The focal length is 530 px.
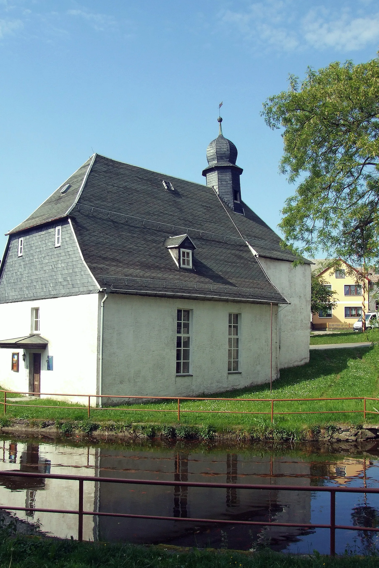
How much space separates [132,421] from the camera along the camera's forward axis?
1494 cm

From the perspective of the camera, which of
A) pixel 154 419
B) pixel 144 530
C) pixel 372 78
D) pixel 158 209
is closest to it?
pixel 144 530

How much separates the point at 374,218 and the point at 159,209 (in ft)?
29.1

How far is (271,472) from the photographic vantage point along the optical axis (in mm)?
11243

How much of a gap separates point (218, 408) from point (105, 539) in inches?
396

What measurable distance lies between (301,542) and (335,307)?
54342 millimetres

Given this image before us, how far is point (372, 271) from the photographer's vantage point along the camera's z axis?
20.3 meters

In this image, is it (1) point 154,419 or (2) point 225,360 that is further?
(2) point 225,360

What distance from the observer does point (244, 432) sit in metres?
14.5

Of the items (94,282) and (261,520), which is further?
(94,282)

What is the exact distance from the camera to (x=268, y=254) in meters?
25.4

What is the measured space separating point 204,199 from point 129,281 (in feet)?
34.5

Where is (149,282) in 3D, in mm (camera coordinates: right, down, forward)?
(-1374, -57, 18290)

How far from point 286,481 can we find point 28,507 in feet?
16.3

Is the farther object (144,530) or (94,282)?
(94,282)

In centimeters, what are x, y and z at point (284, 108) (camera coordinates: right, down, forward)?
(368, -679, 2059)

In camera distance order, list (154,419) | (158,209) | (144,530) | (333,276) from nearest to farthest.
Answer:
1. (144,530)
2. (154,419)
3. (158,209)
4. (333,276)

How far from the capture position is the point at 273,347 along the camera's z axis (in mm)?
23797

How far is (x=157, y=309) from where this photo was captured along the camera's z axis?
18.6 m

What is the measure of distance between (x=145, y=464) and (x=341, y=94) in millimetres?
14459

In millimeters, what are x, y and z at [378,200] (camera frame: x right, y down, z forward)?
(6964, -3095, 19583)

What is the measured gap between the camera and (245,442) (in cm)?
1425

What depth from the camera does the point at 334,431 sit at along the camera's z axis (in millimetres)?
14561
